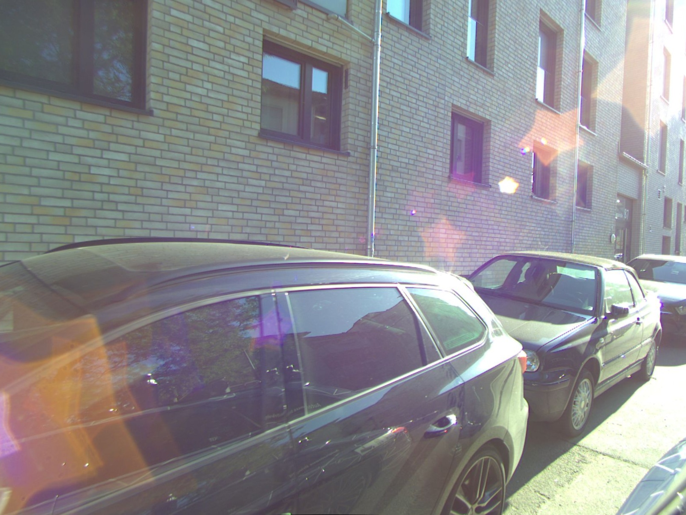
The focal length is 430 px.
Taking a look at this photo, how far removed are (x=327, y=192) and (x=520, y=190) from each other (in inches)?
217

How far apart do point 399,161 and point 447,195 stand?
1.36 m

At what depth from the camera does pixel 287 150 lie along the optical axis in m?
5.38

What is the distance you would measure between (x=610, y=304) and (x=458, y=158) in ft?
15.2

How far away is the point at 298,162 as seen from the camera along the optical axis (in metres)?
5.52

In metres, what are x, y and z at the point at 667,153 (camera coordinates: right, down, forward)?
(13.67, -4.22, 18.46)

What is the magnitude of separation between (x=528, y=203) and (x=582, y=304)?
6161 mm

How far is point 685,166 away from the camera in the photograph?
2081 centimetres

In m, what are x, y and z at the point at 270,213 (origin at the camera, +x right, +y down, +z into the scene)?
(-0.90, -0.53, 5.24)

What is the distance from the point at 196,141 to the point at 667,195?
2045 cm

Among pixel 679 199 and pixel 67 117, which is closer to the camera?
pixel 67 117

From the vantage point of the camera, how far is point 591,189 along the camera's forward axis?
1263 cm

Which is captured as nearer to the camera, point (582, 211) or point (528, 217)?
point (528, 217)

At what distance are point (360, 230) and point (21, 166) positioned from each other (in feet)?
13.3

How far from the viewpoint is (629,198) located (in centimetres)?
1639

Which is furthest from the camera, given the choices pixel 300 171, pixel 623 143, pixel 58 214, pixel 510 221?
pixel 623 143

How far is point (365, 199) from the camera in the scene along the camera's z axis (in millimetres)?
6257

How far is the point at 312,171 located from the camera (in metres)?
5.61

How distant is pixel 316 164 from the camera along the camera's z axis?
5.67 m

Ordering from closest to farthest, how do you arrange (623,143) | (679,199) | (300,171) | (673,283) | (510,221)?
(300,171), (673,283), (510,221), (623,143), (679,199)

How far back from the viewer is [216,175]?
15.6 ft

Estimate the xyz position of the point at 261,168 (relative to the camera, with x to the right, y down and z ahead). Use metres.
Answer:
(-0.99, -1.05, 5.15)

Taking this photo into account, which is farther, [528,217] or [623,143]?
[623,143]
